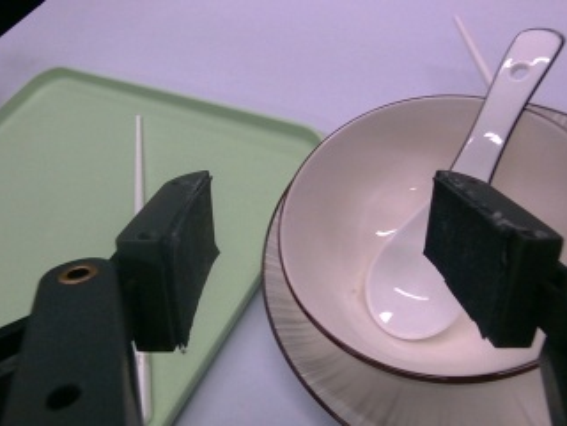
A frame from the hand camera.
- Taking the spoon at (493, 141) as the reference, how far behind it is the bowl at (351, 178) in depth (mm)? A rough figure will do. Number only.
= 29
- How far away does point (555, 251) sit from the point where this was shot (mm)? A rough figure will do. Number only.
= 70
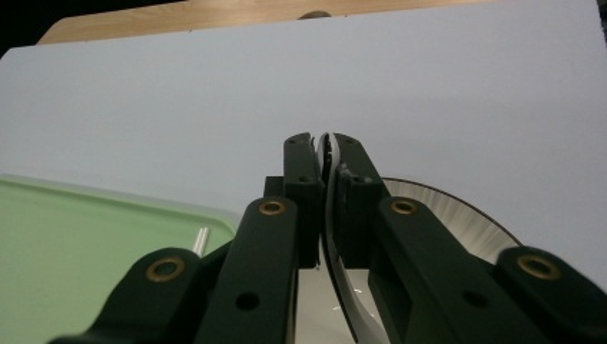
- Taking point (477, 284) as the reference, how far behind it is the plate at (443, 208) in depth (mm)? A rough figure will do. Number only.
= 120
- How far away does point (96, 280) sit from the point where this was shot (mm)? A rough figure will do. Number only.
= 245
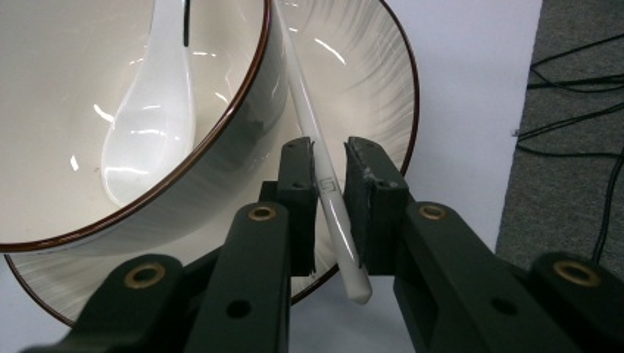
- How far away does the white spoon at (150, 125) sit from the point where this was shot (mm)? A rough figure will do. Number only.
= 127
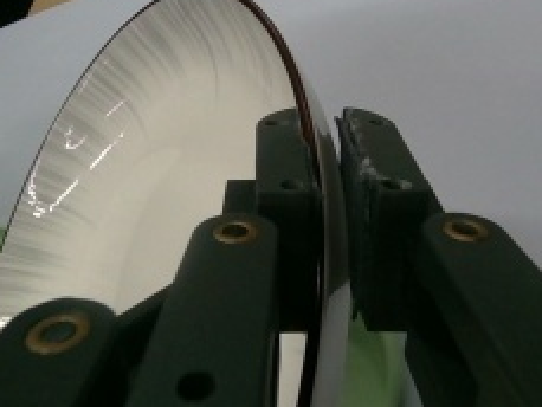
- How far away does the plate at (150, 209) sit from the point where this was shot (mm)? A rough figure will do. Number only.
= 187
